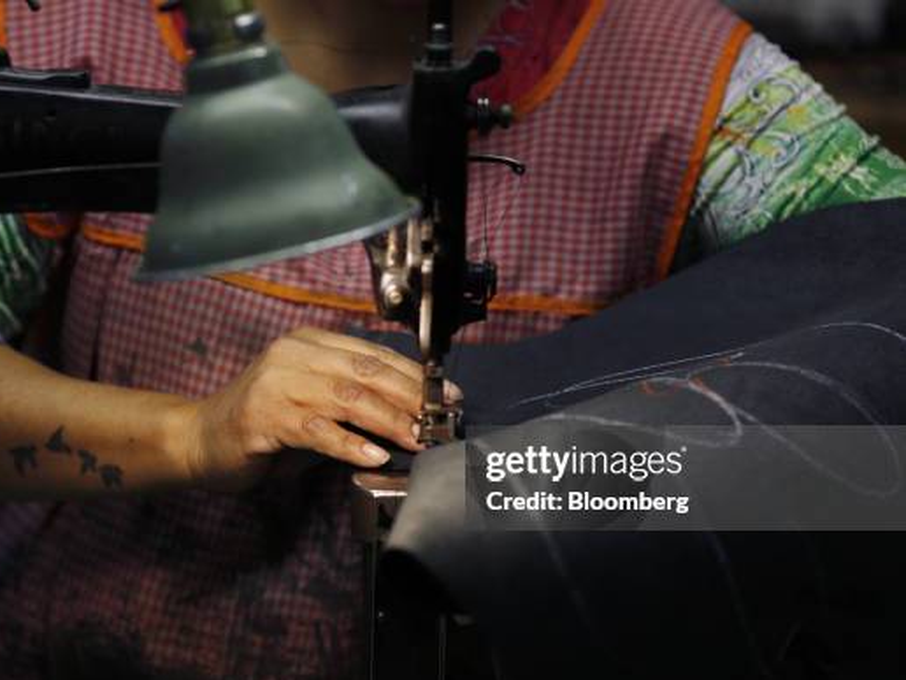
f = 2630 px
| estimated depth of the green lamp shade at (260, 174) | 142cm |
